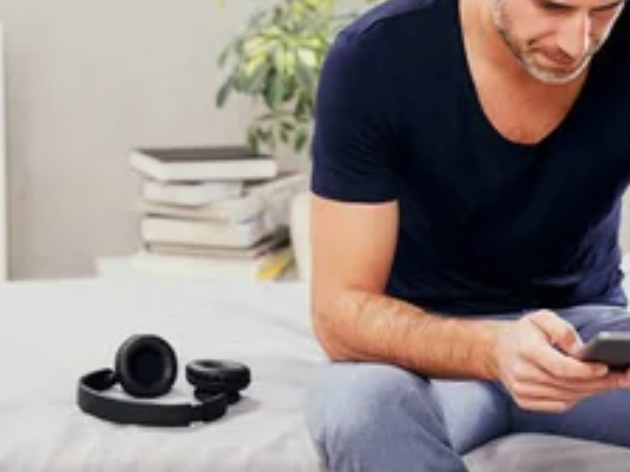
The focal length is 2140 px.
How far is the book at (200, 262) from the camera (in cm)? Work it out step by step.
Edge pixels: (127, 266), (294, 264)
Actual span: about 30.2 cm
Span in pixels = sqrt((294 - 127)^2 + (266 - 264)^2) = 167 px
Depth = focal length * actual span / span in pixels = 2140 * 30.2 / 167 = 387.0 cm
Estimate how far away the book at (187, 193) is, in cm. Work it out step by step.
Edge pixels: (140, 193), (244, 194)
Actual span: about 18.9 cm
Span in pixels = sqrt((244 - 140)^2 + (194 - 193)^2) = 104 px
Depth = focal length * actual span / span in pixels = 2140 * 18.9 / 104 = 388.9 cm
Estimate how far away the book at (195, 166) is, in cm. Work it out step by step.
Edge pixels: (130, 163), (279, 164)
Actual span: about 27.0 cm
Span in pixels = sqrt((279 - 130)^2 + (164 - 163)^2) = 149 px
Depth = focal length * actual span / span in pixels = 2140 * 27.0 / 149 = 387.8 cm
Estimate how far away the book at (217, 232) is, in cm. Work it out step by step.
Edge pixels: (139, 227), (277, 231)
Actual span: about 25.0 cm
Span in pixels = sqrt((277 - 139)^2 + (231 - 227)^2) = 138 px
Depth = focal length * actual span / span in pixels = 2140 * 25.0 / 138 = 387.7 cm
